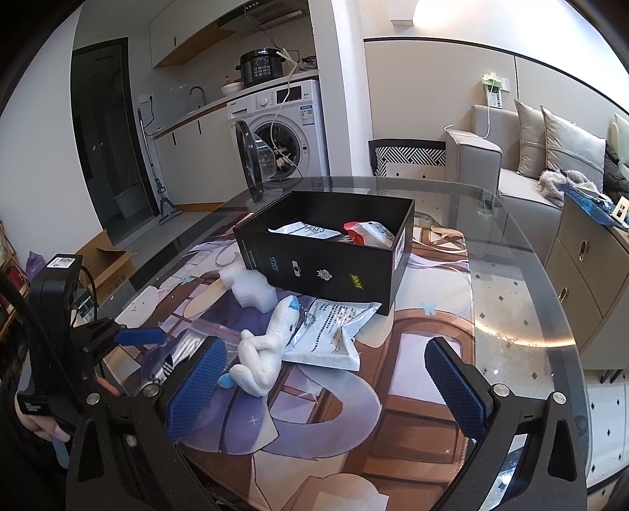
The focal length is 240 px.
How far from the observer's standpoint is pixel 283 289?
0.274 metres

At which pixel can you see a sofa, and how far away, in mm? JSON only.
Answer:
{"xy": [506, 141], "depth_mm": 990}

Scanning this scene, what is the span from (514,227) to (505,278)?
18.7cm

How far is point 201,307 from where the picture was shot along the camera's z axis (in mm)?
267

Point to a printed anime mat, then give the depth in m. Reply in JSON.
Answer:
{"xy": [425, 385], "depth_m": 0.162}

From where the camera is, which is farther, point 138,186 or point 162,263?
point 138,186

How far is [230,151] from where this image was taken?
4.820 ft

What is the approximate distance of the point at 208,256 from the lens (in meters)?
0.364

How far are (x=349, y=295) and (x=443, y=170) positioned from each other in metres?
1.601

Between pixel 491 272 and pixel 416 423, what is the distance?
0.702 ft

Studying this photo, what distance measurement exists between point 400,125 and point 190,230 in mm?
1509

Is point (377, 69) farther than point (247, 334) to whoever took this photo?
Yes

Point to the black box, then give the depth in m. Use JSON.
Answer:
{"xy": [326, 251], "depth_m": 0.213}

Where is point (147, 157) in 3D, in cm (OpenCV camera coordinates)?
(-173.6, -112.0, 166.8)

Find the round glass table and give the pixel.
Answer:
[523,314]

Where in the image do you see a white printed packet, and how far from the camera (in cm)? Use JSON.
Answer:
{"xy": [334, 330], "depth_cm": 21.3}

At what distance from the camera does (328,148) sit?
3.829 ft

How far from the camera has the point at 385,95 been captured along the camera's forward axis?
1.272 metres

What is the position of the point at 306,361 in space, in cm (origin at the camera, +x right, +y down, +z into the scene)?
(-1.5, 7.1, 18.4)

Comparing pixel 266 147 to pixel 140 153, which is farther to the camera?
pixel 140 153

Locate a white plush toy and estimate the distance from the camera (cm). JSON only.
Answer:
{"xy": [263, 353], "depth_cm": 17.1}

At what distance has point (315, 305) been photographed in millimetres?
241

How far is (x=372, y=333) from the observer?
212 mm
